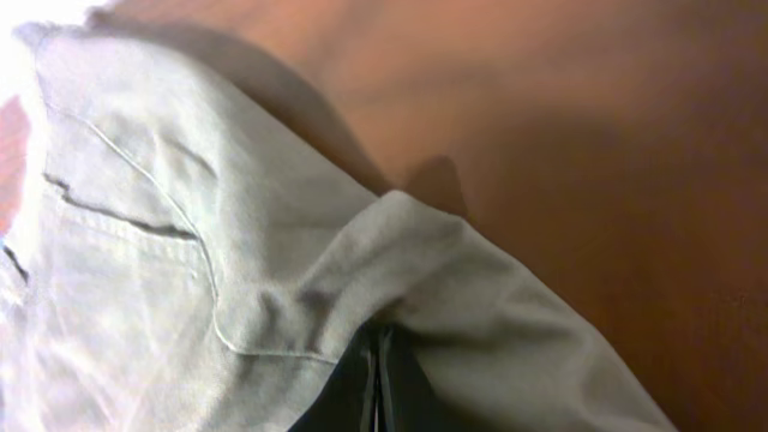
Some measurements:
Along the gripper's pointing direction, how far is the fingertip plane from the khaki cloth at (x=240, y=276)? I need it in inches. 1.1 inches.
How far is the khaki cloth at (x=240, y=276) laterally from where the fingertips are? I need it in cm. 4.3 centimeters to the left.
